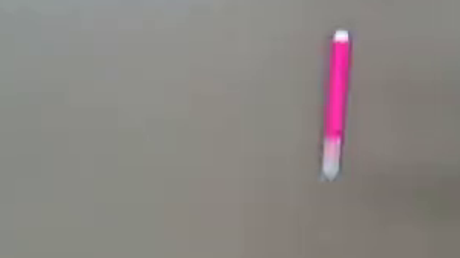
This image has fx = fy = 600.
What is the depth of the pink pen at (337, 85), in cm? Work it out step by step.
Real size: about 14.2 cm
Opposite edges: (329, 180), (342, 29)
Size in pixels = sqrt((342 - 329)^2 + (180 - 29)^2) = 152 px
Distance from the camera = focal length * real size / size in pixels = 600 * 14.2 / 152 = 56.1 cm
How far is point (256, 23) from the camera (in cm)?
54.9
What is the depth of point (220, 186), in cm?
58.3
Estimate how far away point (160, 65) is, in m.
0.561
